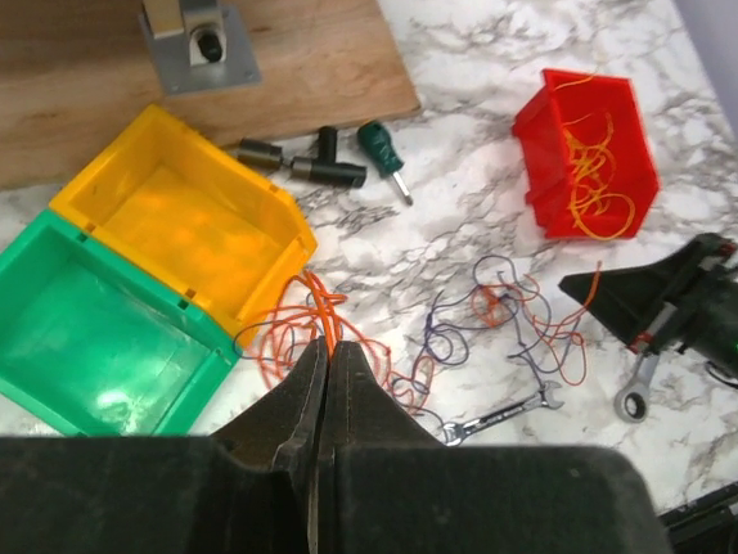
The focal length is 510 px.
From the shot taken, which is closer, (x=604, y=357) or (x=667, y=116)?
(x=604, y=357)

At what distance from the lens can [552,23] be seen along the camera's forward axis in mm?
697

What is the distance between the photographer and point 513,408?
1.680ft

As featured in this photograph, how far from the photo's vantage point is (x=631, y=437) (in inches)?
21.45

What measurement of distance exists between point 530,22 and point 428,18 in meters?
0.152

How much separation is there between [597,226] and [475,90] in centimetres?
22.0

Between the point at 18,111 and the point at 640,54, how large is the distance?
78.0 centimetres

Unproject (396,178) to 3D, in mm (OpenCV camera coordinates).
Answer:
(29, -106, 544)

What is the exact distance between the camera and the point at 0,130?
0.434 meters

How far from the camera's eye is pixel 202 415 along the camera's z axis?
42.7 cm

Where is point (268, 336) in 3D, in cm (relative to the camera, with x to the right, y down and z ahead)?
(-9.4, 5.5, 46.3)

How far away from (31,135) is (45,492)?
1.695 feet

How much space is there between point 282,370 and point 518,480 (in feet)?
1.451

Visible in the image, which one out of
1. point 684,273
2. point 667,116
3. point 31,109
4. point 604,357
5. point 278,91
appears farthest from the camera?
point 667,116

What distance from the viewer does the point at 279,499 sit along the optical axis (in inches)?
1.91

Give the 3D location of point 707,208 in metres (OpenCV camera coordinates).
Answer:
(0.454, -0.091, 0.680)

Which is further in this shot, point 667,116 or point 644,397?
point 667,116

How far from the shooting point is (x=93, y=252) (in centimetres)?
36.6

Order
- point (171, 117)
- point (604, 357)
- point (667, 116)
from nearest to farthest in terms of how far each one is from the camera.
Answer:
point (171, 117)
point (604, 357)
point (667, 116)

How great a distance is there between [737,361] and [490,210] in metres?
0.287

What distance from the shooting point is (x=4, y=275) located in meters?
0.349

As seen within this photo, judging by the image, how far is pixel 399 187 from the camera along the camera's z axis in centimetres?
54.5

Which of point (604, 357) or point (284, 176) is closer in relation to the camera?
point (284, 176)
